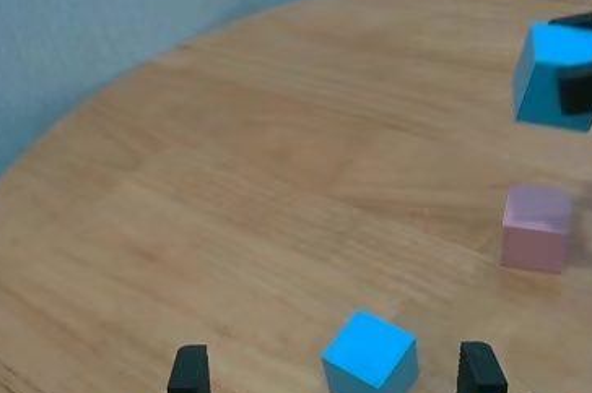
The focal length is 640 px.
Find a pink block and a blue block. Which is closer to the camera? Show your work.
Pink block: pixel (537, 215), depth ≈ 30.9 cm
Blue block: pixel (371, 367), depth ≈ 26.4 cm
Depths: 26.4 < 30.9
Closer: blue block
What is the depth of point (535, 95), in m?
0.249
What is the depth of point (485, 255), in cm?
33.5
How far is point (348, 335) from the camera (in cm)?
27.7
